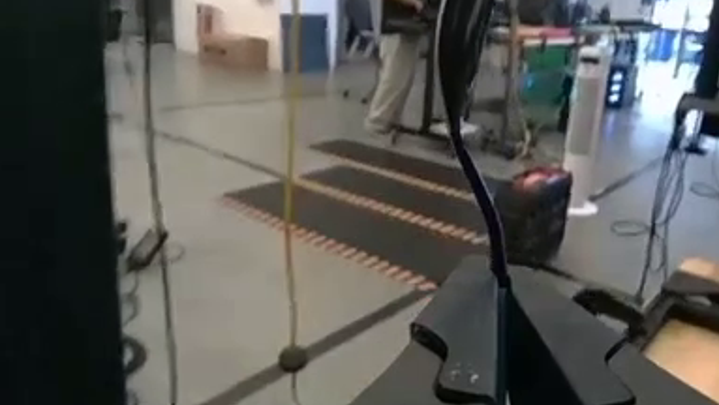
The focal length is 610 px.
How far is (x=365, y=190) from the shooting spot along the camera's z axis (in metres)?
3.29

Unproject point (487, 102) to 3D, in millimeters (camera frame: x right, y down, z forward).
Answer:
(929, -728, 4313)

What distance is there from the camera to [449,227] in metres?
2.83

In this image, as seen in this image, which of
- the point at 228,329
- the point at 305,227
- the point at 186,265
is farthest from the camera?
the point at 305,227

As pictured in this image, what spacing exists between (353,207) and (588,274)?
1.19 meters

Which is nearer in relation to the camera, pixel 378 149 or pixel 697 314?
pixel 697 314

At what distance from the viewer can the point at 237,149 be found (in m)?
3.93

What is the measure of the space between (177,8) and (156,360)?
4.62 metres

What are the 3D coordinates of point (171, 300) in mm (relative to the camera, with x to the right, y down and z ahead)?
(-626, 334, 2195)

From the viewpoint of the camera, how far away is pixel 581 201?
3085 millimetres

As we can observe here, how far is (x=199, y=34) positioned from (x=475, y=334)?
20.080 feet

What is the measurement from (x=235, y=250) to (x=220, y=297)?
394mm

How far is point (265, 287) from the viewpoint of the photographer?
228.3 centimetres

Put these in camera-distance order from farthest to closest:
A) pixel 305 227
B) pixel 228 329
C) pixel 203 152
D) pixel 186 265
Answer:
pixel 203 152
pixel 305 227
pixel 186 265
pixel 228 329

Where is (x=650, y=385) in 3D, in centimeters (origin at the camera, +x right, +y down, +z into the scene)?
(3.0, 1.9, 6.0)

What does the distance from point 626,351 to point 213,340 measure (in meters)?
2.00

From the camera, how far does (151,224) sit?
2.76 meters

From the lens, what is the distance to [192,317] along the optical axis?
2.09 m

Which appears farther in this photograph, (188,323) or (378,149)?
(378,149)

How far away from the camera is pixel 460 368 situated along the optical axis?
0.07 meters

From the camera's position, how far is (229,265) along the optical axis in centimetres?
246.4

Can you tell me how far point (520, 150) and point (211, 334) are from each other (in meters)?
2.57

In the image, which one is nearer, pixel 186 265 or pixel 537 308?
pixel 537 308
